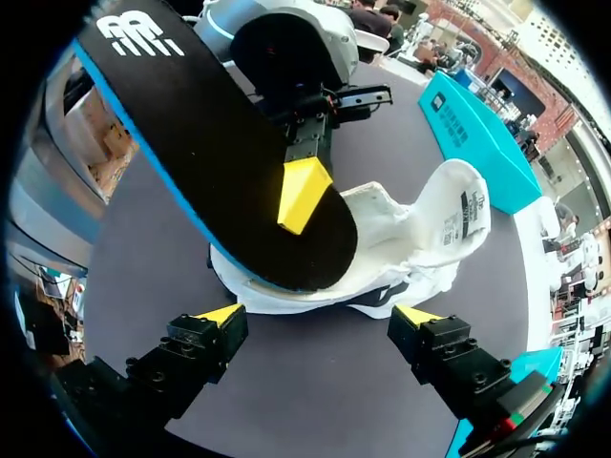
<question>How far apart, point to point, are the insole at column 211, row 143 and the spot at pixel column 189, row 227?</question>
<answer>19.3 centimeters</answer>
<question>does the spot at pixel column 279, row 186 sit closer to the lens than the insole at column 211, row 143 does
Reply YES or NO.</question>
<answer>NO</answer>
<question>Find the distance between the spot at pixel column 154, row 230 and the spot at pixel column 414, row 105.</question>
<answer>69.5 centimeters</answer>
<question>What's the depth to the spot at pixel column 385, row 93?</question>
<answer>10.9 centimeters</answer>
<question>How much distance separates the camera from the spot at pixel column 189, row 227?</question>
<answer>21.5 centimeters</answer>
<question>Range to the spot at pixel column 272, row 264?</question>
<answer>9.3 centimeters</answer>
